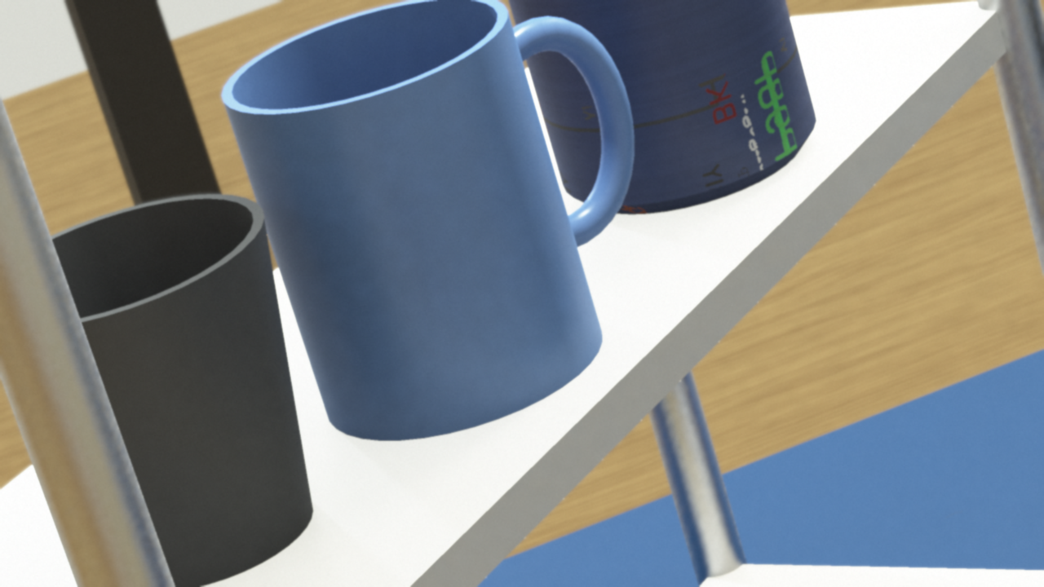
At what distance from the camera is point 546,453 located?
36.44 inches

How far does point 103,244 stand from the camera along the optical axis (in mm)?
941

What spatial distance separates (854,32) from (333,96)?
0.251m

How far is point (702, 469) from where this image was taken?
132.5cm

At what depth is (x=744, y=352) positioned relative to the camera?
12.475 feet

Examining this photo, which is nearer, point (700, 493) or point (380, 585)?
point (380, 585)

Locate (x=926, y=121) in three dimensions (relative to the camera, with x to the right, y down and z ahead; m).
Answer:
(0.133, -0.056, 1.115)

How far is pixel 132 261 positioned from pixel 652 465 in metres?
2.669

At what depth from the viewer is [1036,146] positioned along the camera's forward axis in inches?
46.32

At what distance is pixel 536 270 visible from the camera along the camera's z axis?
953 millimetres

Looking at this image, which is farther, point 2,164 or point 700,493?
point 700,493

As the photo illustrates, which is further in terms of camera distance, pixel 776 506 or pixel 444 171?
pixel 776 506

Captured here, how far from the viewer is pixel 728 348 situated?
12.550 feet

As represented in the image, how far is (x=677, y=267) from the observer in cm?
102.4

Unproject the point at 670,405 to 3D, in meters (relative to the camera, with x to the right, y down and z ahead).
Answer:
(0.058, 0.043, 1.314)

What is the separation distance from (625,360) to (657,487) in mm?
2582

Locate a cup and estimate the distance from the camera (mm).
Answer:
(196,376), 880 mm

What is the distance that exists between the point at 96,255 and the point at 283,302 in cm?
15.7
